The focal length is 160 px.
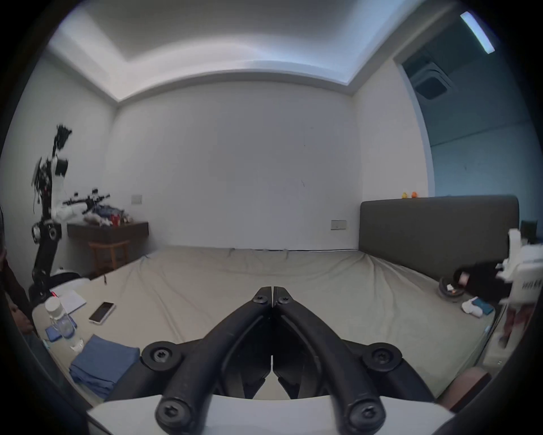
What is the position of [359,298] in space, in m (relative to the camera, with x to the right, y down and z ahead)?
(0.402, 0.364, 0.606)

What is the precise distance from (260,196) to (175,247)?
0.965m

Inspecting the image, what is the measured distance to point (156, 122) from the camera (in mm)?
1336

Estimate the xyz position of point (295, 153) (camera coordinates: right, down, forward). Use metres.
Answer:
(0.227, -0.632, 1.474)

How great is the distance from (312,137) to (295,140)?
18.9 centimetres

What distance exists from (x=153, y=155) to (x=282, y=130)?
140.2cm

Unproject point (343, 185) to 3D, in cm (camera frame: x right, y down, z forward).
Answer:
(73.6, -34.1, 152.1)

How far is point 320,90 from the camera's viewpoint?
1.446 metres

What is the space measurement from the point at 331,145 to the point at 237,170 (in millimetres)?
988

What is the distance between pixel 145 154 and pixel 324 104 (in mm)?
2085

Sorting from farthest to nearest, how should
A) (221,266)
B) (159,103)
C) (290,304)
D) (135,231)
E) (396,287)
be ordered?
(159,103) → (135,231) → (221,266) → (396,287) → (290,304)

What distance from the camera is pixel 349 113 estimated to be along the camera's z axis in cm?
147.6

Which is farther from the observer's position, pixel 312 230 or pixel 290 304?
pixel 312 230

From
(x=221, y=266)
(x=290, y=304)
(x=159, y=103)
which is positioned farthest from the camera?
(x=159, y=103)

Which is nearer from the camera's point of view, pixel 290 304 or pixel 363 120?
pixel 290 304

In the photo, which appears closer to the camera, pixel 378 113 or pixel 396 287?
pixel 396 287

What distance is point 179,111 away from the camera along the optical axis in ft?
4.463

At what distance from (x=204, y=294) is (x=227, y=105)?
173.4 cm

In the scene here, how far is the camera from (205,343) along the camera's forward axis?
5.2 centimetres

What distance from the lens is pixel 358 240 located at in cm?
155.7

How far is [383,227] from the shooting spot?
1144 millimetres

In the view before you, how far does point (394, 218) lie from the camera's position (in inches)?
39.74

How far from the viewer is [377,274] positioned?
83.3cm
